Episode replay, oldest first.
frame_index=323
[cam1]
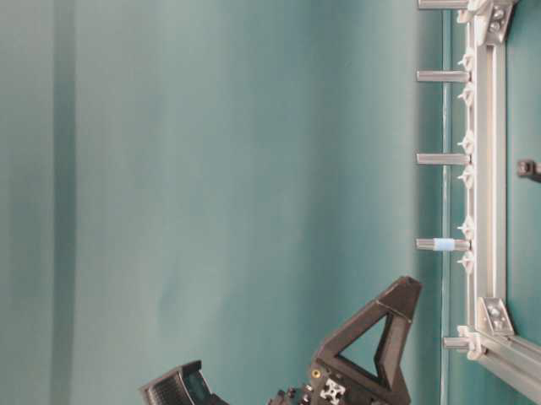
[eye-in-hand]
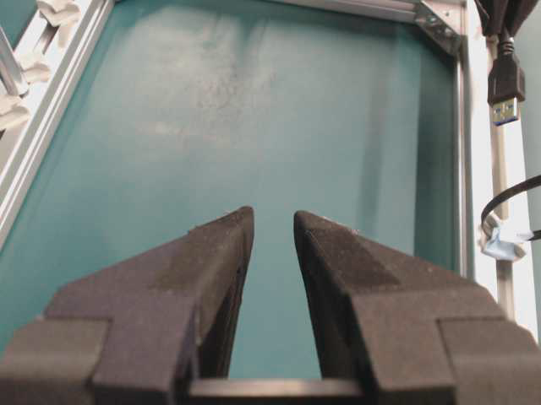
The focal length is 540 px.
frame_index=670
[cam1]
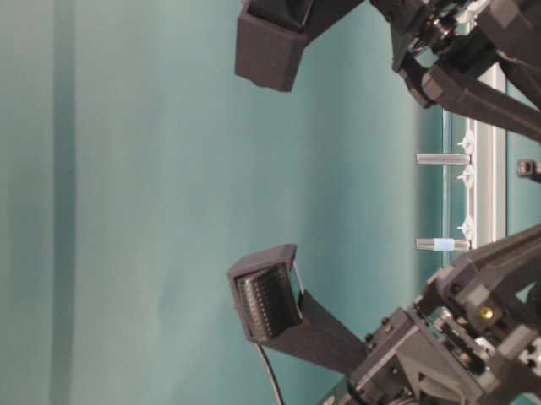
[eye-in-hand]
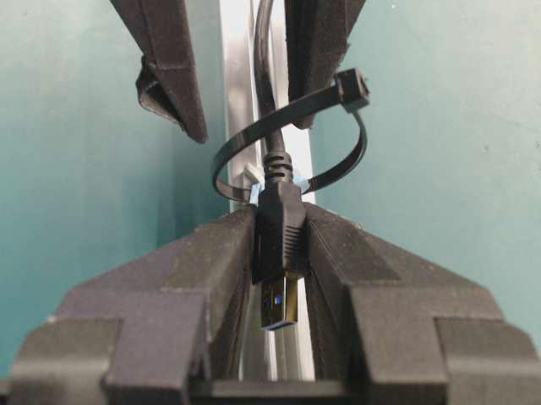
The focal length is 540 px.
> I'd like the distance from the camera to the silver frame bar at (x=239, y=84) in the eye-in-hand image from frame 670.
around 8.3 inches
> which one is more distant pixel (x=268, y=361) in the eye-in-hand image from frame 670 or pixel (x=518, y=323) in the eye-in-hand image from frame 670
pixel (x=518, y=323) in the eye-in-hand image from frame 670
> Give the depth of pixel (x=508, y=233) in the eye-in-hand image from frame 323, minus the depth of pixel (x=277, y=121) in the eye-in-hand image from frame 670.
4.7 inches
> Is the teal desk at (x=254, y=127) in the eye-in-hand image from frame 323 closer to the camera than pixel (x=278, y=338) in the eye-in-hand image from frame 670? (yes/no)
no
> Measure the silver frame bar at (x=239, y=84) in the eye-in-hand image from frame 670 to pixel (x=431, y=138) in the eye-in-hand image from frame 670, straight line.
around 3.4 inches
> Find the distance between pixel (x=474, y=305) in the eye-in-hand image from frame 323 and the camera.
around 2.9 inches
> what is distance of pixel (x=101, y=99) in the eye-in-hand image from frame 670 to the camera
around 9.0 inches
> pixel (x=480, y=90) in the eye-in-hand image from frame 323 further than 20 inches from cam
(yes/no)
no
